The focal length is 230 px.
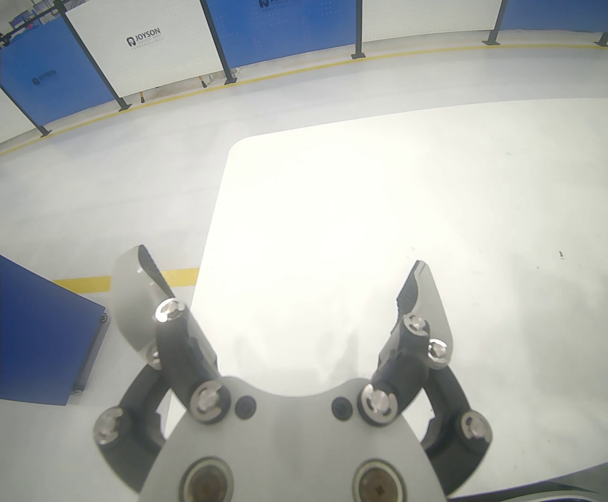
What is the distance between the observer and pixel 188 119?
2305 mm

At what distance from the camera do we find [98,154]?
7.312 ft

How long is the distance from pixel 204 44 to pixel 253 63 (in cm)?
56.0

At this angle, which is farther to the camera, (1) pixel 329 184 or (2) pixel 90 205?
(2) pixel 90 205

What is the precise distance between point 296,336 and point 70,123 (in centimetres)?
454.9

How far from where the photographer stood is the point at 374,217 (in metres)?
0.338

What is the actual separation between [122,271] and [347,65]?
3.071m

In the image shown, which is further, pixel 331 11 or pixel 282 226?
pixel 331 11

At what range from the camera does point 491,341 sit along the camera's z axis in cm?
22.2

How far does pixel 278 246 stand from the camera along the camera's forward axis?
33.6cm

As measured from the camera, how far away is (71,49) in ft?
7.087

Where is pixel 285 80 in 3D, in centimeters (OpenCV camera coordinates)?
(-10.9, -185.8, 242.2)

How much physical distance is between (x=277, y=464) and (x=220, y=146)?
2.115 meters

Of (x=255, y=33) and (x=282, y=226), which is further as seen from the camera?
(x=255, y=33)

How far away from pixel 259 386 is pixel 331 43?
3.279m

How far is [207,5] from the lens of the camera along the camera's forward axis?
6.568 feet

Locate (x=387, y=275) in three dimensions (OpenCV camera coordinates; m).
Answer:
(0.116, 0.030, 0.283)

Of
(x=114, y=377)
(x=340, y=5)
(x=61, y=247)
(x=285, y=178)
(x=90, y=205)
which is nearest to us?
(x=285, y=178)

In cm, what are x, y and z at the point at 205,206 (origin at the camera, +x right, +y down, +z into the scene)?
(-57.2, -28.6, 145.3)

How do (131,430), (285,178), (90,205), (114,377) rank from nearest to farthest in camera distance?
1. (131,430)
2. (285,178)
3. (114,377)
4. (90,205)

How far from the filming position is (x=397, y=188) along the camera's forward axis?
1.200 feet

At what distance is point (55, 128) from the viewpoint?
2.966 meters

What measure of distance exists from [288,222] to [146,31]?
3.195 meters
